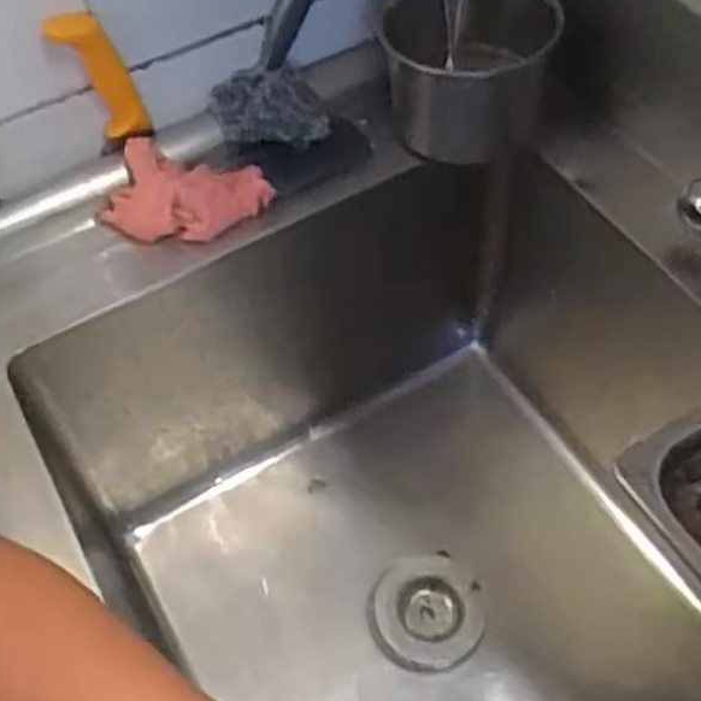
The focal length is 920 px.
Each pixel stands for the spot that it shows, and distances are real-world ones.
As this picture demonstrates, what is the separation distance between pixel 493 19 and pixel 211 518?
1.937ft

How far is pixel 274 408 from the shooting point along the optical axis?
3.355ft

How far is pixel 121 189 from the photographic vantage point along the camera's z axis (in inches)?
31.53

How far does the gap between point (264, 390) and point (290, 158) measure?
0.27 m

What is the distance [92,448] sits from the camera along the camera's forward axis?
85.9 cm

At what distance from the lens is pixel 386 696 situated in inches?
35.85

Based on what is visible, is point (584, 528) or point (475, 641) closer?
point (475, 641)

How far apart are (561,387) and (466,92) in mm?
491

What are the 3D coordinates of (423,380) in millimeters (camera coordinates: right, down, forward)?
(87, 35, 1109)

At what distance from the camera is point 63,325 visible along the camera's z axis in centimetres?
74.3

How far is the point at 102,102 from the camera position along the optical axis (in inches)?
30.26

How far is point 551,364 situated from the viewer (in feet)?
3.68

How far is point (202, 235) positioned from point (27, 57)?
198mm

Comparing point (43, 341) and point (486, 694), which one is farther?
point (486, 694)

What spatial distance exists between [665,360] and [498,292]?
217mm

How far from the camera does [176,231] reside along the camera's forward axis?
783 mm

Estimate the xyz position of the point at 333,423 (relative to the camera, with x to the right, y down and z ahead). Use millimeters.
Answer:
(-21, 85, 1074)

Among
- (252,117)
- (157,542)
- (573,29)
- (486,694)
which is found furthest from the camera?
(157,542)

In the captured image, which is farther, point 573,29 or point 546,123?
point 546,123

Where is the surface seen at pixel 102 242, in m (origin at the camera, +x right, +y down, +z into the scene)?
(-0.214, -0.093, 0.786)

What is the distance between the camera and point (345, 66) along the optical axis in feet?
2.91

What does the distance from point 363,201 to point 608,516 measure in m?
0.46

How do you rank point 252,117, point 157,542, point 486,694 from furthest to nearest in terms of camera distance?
point 157,542 > point 486,694 > point 252,117
